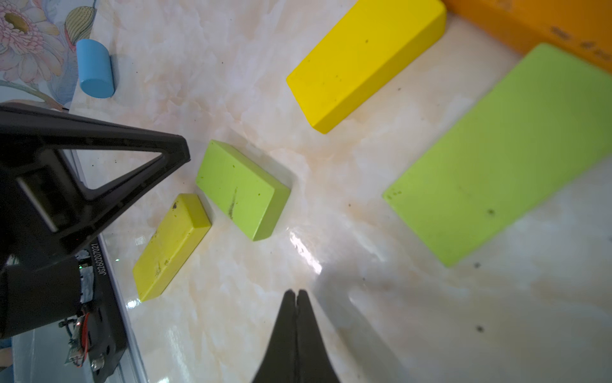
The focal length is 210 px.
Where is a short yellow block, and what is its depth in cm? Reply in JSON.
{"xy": [385, 31], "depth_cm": 8.3}
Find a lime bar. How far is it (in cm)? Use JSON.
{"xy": [534, 133], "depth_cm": 6.1}
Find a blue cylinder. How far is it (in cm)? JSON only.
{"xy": [96, 85], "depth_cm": 24.2}
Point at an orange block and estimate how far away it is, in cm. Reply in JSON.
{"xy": [528, 21], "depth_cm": 6.3}
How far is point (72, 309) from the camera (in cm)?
22.7
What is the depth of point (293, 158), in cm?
11.9
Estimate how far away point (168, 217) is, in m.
0.155
